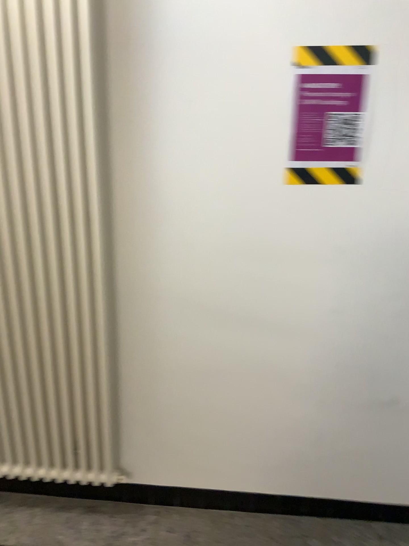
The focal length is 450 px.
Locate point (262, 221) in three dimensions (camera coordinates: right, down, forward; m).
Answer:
(0.18, -0.14, 1.42)

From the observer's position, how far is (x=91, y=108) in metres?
1.31

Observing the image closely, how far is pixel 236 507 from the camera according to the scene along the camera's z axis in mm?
1763

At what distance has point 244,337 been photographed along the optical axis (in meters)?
1.56

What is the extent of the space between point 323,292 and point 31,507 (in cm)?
139

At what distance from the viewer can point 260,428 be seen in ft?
5.53

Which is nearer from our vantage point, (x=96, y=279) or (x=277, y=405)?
(x=96, y=279)

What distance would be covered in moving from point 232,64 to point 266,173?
0.32 metres

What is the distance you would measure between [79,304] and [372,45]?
1156 millimetres

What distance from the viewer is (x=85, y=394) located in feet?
5.18

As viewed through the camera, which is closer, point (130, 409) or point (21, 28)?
point (21, 28)

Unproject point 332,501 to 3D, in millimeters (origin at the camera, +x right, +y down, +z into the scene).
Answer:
(497, 904, 1757)

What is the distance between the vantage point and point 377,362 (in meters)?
1.57

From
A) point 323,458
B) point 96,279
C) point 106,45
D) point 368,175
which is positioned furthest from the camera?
point 323,458

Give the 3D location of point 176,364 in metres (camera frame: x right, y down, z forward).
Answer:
(-0.10, 0.35, 1.61)

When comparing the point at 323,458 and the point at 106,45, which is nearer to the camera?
the point at 106,45

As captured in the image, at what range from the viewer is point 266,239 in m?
1.44

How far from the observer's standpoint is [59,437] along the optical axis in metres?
1.65

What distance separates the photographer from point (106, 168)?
139 centimetres

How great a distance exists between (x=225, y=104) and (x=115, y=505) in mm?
1521

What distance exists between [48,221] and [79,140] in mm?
260

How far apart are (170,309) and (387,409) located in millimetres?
862

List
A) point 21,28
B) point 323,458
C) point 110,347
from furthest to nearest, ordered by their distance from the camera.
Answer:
point 323,458 → point 110,347 → point 21,28
